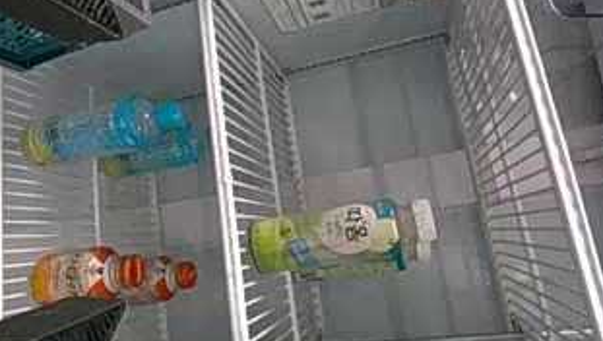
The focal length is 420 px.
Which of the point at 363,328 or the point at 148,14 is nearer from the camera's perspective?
the point at 148,14

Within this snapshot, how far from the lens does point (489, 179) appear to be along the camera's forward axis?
597mm

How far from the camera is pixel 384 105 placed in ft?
2.36

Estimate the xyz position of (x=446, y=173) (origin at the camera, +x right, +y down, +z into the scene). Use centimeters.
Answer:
(22.6, 0.4, 67.6)

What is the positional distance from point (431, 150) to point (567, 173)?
367mm

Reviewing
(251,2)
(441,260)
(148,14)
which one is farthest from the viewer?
(441,260)

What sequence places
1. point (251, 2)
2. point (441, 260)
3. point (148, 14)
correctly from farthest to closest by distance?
point (441, 260)
point (251, 2)
point (148, 14)

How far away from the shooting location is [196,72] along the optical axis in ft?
2.23

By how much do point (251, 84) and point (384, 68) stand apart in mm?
270

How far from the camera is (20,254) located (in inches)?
19.17

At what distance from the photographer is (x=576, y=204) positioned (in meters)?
0.32

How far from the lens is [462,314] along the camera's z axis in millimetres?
648

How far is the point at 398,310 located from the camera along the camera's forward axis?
67.0cm

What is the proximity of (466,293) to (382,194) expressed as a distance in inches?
7.49

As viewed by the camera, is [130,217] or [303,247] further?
[130,217]

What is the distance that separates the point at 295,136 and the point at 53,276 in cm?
43.1

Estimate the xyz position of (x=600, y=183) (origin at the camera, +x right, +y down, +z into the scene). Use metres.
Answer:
(0.421, 0.017, 0.621)

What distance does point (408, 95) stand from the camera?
0.71 m

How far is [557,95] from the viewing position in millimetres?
658

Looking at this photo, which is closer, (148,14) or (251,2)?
(148,14)

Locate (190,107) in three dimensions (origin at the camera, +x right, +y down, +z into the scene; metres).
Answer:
(-0.205, -0.117, 0.765)

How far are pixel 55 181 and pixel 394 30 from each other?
538 millimetres

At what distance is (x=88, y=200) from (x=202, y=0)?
352mm
